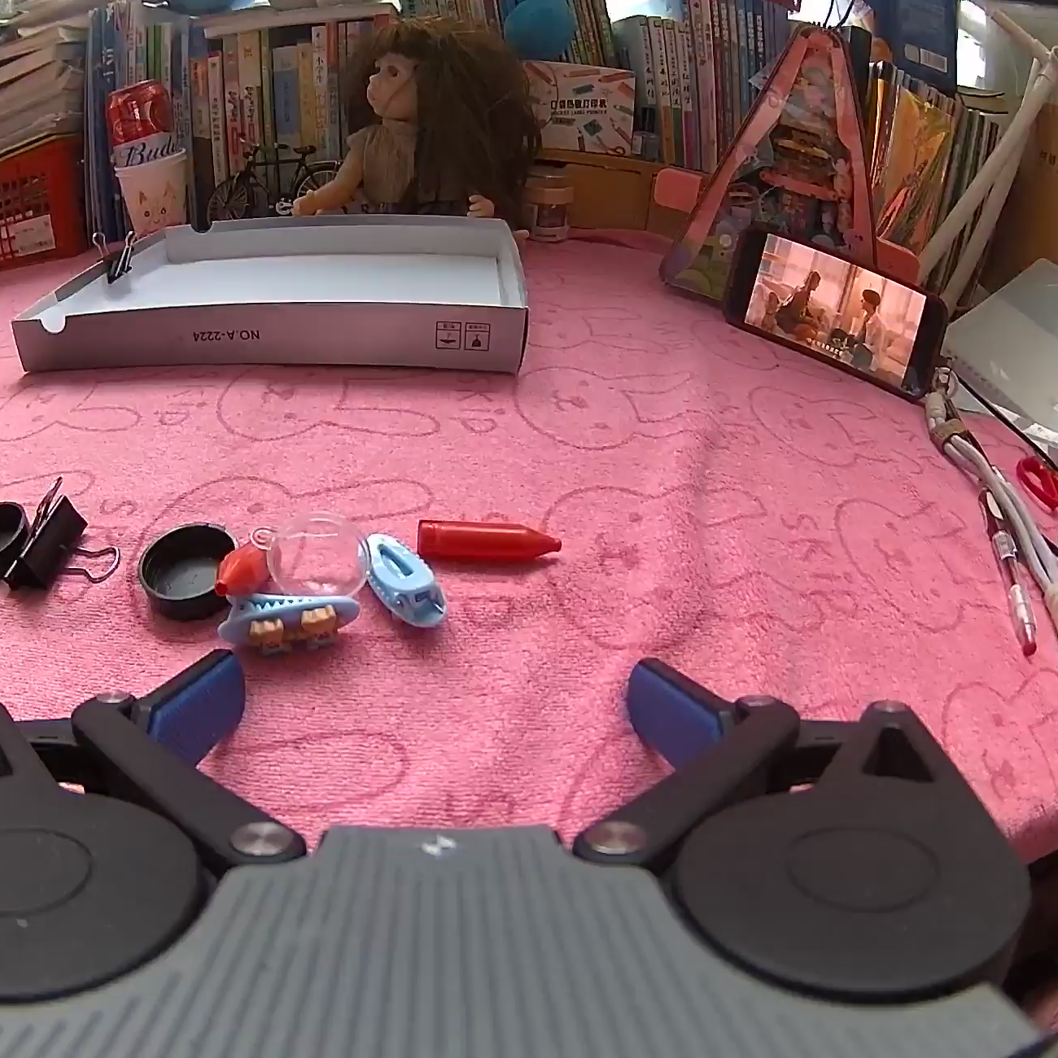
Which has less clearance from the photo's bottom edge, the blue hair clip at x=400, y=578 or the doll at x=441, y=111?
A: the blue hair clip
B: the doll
A

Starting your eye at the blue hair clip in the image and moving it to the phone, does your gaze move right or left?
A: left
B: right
B

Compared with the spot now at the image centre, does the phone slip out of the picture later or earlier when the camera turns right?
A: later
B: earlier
A

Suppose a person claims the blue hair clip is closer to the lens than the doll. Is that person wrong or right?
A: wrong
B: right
B

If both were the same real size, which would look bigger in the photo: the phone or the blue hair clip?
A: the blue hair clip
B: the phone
A

